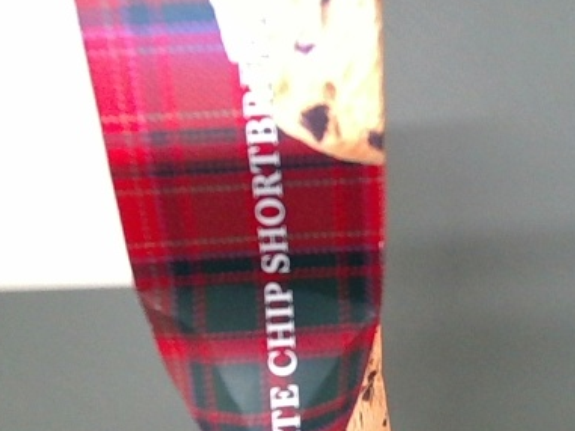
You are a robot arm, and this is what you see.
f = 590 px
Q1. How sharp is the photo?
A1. Slightly blurry and grainy

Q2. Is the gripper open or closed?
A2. Can't tell, no gripper is visible

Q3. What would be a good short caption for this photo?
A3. Close-up of a tartan chip shortbread package

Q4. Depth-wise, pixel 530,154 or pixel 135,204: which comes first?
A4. Pixel 135,204

